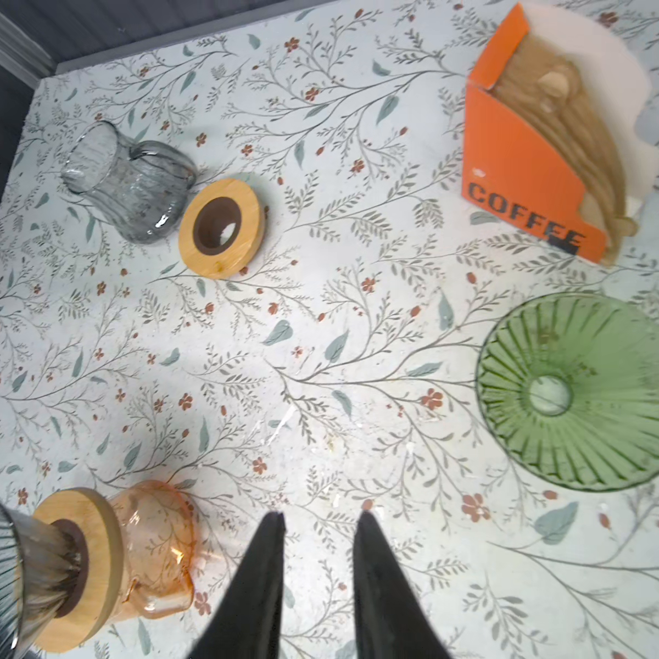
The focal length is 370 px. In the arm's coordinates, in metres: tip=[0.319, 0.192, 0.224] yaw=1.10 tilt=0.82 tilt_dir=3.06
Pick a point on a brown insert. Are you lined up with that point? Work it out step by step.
Brown insert: pixel (222, 213)
Where the gripper would land if lowered straight down: (420, 466)
Gap right in the image: about -0.184 m
Gap up in the image: about 0.233 m
Image right, in the arm's axes = (cos(yaw), sin(yaw)) = (cos(1.10), sin(1.10)) = (0.454, 0.891)
Image up, in the arm's axes = (-sin(yaw), cos(yaw)) = (-0.891, 0.454)
Move = gap right * image right + gap up * image up = -0.184 * (0.454, 0.891) + 0.233 * (-0.891, 0.454) = (-0.291, -0.058) m
Target = tip + move = (0.319, 0.192) + (-0.291, -0.058) = (0.028, 0.134) m
Length of the move = sqrt((-0.291)^2 + (-0.058)^2) = 0.297 m
Lined up (within 0.02 m)? 0.297 >= 0.02, so no
